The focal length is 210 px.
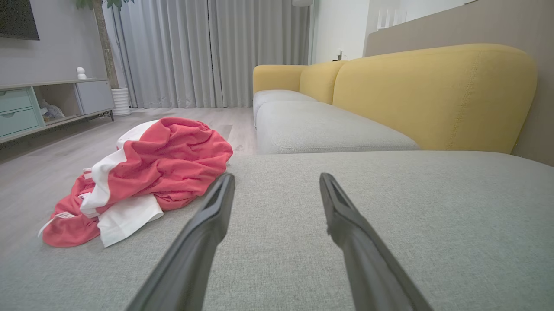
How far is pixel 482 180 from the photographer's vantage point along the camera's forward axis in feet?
1.211

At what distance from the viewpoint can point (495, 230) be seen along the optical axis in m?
0.254

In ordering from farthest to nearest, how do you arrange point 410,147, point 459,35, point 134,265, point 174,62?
point 174,62 → point 459,35 → point 410,147 → point 134,265

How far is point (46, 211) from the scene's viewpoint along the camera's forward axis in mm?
879

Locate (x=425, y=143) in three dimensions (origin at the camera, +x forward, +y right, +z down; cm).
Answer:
(78.6, 56.2, -8.1)

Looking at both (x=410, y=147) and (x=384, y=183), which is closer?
(x=384, y=183)

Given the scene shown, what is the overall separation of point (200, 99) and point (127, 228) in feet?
12.407

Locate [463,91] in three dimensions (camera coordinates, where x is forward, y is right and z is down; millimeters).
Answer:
(651, 597, -235)

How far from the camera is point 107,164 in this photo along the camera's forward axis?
244 mm

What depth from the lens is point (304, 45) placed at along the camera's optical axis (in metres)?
3.543

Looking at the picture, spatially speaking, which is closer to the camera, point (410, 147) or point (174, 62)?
point (410, 147)

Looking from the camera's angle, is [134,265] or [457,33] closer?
[134,265]

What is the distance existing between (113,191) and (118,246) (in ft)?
0.206

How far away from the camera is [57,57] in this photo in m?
2.089

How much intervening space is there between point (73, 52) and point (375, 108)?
3.259 m

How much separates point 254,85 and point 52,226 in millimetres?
2911

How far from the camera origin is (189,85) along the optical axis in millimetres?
3541

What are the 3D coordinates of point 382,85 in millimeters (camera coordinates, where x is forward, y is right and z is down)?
(1054, 532, -399)

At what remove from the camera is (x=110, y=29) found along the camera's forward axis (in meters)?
2.981

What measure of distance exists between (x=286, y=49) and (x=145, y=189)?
3.824 metres

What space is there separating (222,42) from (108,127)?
2132 millimetres

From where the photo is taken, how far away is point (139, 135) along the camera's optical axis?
0.969 feet

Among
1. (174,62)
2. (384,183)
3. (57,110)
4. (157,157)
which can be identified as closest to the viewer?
(157,157)
